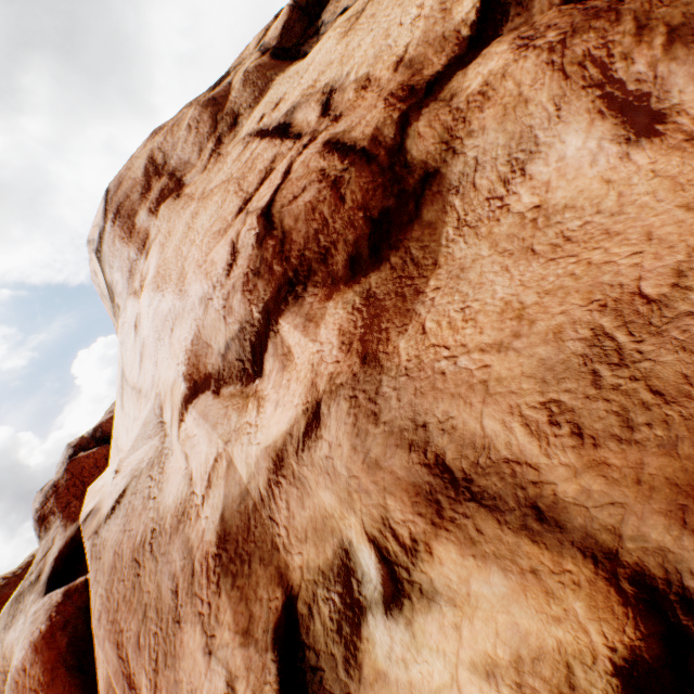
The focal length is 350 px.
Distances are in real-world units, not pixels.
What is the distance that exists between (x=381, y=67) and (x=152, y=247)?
5370 mm

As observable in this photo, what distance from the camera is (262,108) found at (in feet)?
20.9

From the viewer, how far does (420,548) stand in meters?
1.90

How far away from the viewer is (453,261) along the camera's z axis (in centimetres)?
280

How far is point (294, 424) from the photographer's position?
2.58 m

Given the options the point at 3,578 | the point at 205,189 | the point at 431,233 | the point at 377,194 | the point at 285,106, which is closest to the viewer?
the point at 431,233

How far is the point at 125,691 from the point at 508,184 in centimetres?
571

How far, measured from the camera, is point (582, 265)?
202cm

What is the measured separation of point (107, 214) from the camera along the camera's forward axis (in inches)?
335

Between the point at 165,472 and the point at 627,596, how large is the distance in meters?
4.08

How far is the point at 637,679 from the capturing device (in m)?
1.38

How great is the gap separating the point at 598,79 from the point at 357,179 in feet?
6.21

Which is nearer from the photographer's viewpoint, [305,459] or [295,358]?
[305,459]

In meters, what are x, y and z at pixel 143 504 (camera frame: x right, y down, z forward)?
(-2.30, 1.79, 3.93)

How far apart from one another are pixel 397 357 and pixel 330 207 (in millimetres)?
1752

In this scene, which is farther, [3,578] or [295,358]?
[3,578]

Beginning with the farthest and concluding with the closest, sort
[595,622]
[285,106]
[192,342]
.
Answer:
[285,106]
[192,342]
[595,622]

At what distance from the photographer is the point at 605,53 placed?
8.07 feet

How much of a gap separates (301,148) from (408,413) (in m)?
3.71

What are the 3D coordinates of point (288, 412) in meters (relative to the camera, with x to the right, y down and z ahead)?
(-0.45, 0.51, 2.71)

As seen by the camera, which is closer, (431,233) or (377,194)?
(431,233)

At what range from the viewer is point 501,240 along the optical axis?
2.58 m

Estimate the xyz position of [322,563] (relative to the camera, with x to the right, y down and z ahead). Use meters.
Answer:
(-0.17, 1.52, 2.44)
